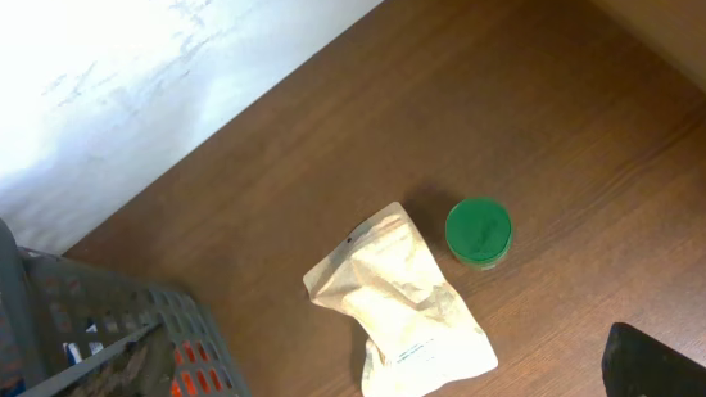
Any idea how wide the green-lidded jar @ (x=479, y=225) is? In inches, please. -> 2.5 in
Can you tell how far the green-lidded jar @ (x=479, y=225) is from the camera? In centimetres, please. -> 41.6 cm
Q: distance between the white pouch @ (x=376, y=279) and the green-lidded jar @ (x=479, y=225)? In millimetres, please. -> 135 mm
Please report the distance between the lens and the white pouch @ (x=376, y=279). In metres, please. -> 0.471 m
